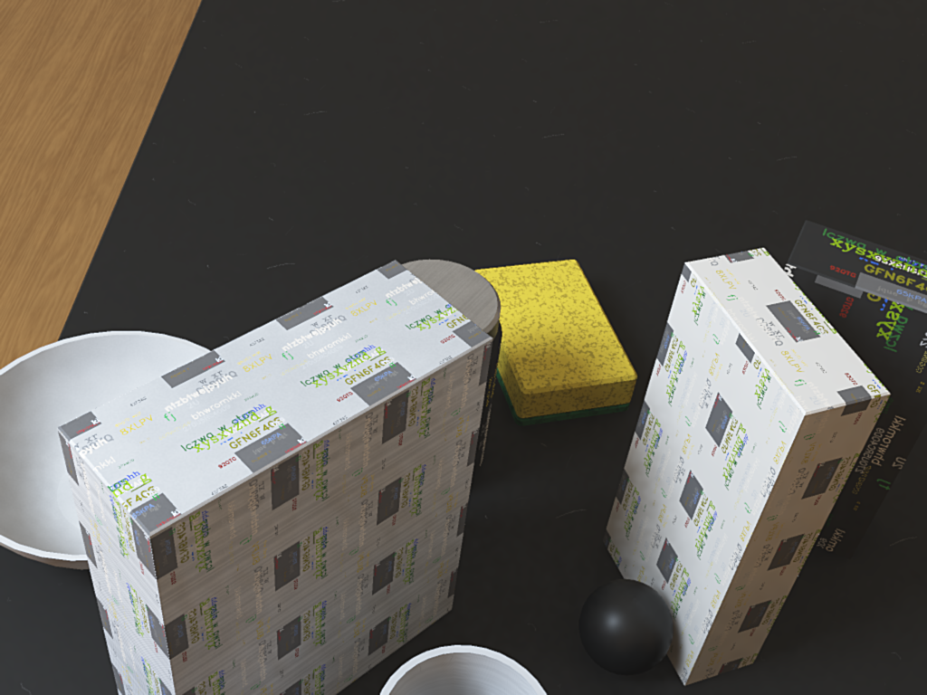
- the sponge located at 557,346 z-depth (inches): 26.7
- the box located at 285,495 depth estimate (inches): 15.9
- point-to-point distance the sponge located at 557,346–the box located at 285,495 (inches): 12.0
